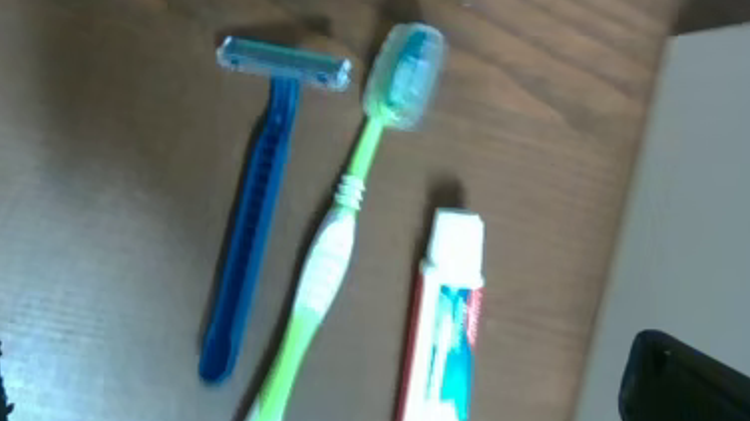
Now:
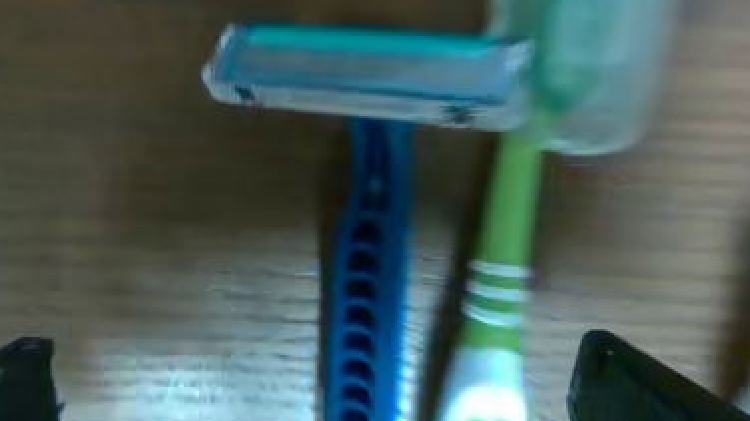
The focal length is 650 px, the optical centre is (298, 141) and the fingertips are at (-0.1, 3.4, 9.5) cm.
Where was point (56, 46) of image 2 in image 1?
[147, 28]
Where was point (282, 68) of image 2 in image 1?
[252, 54]
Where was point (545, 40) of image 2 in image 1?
[392, 82]
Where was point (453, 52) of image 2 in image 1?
[325, 59]
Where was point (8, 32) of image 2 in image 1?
[127, 17]
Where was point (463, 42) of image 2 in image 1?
[329, 57]
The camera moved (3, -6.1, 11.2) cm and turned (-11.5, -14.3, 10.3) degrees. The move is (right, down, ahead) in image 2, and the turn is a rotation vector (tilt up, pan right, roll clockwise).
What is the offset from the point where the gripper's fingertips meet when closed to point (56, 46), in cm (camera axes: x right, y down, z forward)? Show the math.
Match in image 1: (147, 28)
Lens distortion: small
Without the rotation = (147, 28) rotated by (11.5, 14.3, -10.3) degrees = (278, -92)
Disparity in x = 278 − 56 = 222 px
Pixels from centre = 278 − 298 = -20 px
Depth = (focal length × move right − pixels from centre × move ahead) ÷ disparity = (650 × 3 − (-20) × 11.2) ÷ 222 = (1950 − (-224)) ÷ 222 = 2174 ÷ 222 = 9.8 cm
Right of the camera = (x − centre x) × depth ÷ focal length = (56 − 298) × 9.8 ÷ 650 = -3.6 cm
Down from the camera = (y − centre y) × depth ÷ focal length = (46 − 141) × 9.8 ÷ 650 = -1.4 cm
Offset = (right, down, depth) − fingertips = (-3.6, -1.4, 9.8) − (-0.1, 3.4, 9.5) = (-3.5, -4.8, 0.3) cm
Would the fingertips close on that exact spot? no
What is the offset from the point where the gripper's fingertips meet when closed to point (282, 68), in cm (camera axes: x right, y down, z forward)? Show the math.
Match in image 1: (252, 54)
Lens distortion: small
Without the rotation = (252, 54) rotated by (11.5, 14.3, -10.3) degrees = (389, -91)
Disparity in y = -91 − 68 = -159 px
Pixels from centre = -91 − 141 = -232 px
Depth = (focal length × move down − pixels from centre × move ahead) ÷ disparity = (650 × (-6.1) − (-232) × 11.2) ÷ (-159) = (-3965 − (-2598.4)) ÷ (-159) = -1366.6 ÷ (-159) = 8.6 cm
Right of the camera = (x − centre x) × depth ÷ focal length = (282 − 298) × 8.6 ÷ 650 = -0.2 cm
Down from the camera = (y − centre y) × depth ÷ focal length = (68 − 141) × 8.6 ÷ 650 = -1.0 cm
Offset = (right, down, depth) − fingertips = (-0.2, -1.0, 8.6) − (-0.1, 3.4, 9.5) = (-0.1, -4.4, -0.9) cm
Would the fingertips close on that exact spot? no
